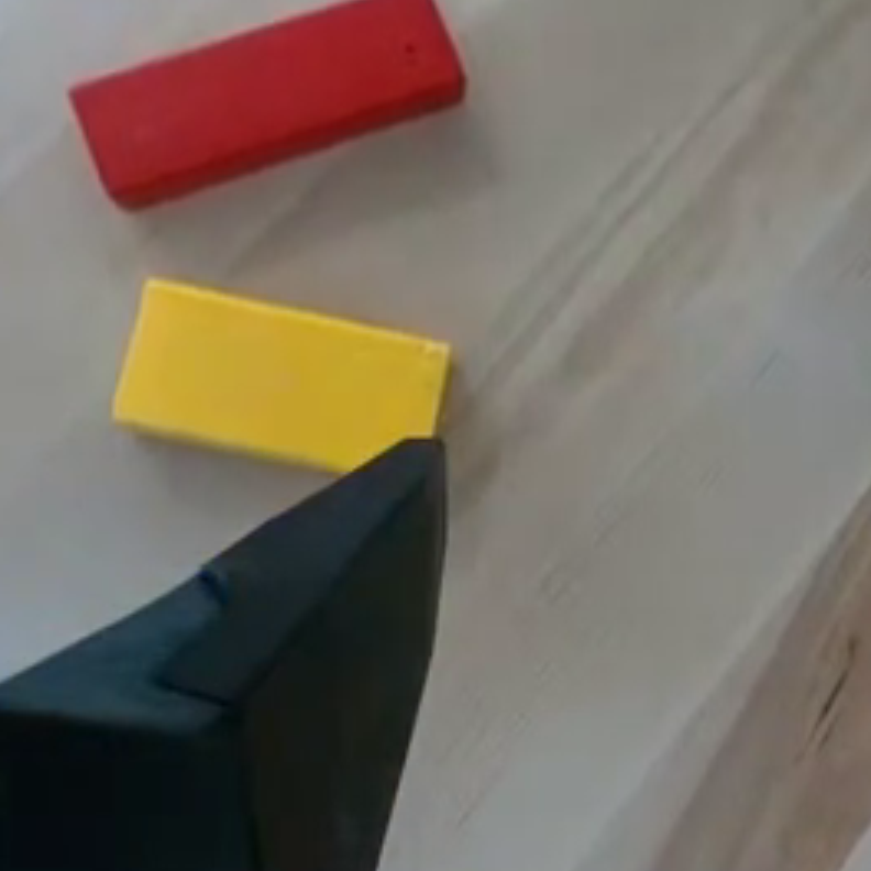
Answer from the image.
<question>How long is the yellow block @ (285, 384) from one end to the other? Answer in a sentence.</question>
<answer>The physical length of the yellow block @ (285, 384) comes to roughly 60 mm.</answer>
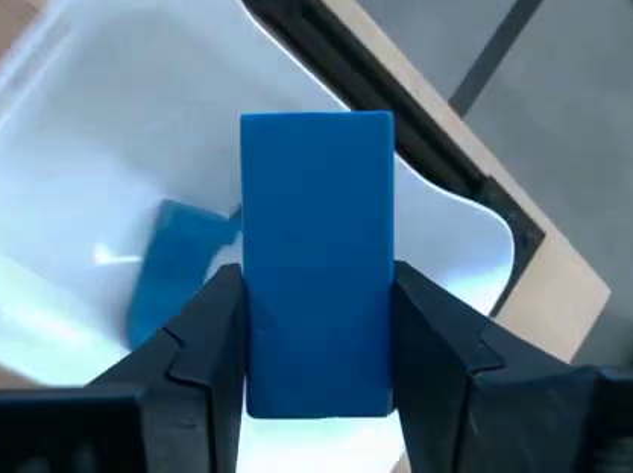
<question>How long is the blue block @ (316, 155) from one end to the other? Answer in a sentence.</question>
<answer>The physical length of the blue block @ (316, 155) comes to roughly 59 mm.</answer>
